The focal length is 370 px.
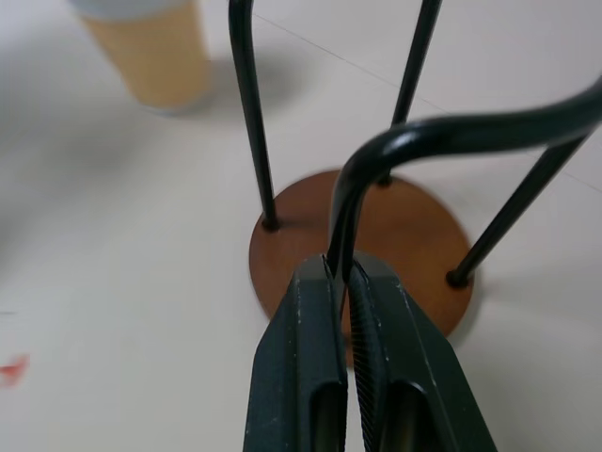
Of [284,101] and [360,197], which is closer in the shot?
[360,197]

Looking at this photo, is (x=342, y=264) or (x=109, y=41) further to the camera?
(x=109, y=41)

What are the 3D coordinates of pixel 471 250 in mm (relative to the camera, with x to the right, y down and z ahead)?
(76, 11, 160)

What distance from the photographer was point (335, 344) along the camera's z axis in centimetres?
6.3

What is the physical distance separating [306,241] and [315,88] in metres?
0.129

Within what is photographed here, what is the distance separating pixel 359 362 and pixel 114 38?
0.217 m

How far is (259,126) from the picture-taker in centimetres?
13.6

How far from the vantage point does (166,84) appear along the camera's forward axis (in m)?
0.236

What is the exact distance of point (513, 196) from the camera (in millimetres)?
128

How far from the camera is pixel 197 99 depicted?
0.259m

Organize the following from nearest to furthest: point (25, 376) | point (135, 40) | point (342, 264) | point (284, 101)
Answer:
point (342, 264)
point (25, 376)
point (135, 40)
point (284, 101)

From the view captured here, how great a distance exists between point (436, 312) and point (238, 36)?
0.471 ft

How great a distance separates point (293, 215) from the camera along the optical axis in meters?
0.202

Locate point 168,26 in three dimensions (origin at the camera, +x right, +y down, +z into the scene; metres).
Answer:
(-0.071, -0.112, 0.207)

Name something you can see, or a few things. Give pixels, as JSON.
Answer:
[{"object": "disc", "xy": [404, 235]}]

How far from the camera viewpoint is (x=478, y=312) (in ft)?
0.583

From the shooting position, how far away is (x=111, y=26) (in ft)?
0.646
